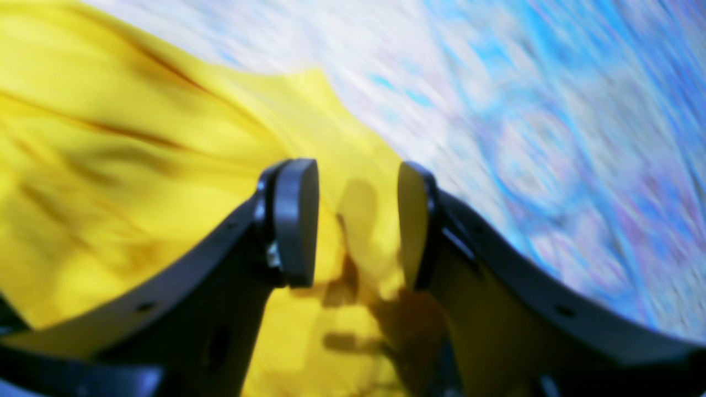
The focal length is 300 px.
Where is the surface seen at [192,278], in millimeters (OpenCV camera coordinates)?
(-34, 17, 63)

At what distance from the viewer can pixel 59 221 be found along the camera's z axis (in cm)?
22.0

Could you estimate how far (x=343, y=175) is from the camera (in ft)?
0.796

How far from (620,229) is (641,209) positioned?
0.091 ft

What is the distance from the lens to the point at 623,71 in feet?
0.888

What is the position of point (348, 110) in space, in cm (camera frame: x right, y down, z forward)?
(-0.4, -7.3, 24.9)

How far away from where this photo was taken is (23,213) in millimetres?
218

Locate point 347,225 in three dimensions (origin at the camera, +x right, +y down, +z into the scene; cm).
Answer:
(-0.5, 2.1, 23.7)

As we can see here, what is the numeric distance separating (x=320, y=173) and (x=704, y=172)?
0.343 metres

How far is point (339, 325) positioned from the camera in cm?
22.9

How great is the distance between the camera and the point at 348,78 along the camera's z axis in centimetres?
25.2

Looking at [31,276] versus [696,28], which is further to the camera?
[696,28]

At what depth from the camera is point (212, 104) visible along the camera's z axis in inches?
9.54

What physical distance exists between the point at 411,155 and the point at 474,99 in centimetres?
7.4

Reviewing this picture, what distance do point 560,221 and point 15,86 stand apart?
0.442 m

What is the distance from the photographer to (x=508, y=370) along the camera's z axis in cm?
6.1

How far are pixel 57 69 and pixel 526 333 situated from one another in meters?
0.338

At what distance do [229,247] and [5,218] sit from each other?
26.4 cm

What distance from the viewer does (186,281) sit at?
62 mm
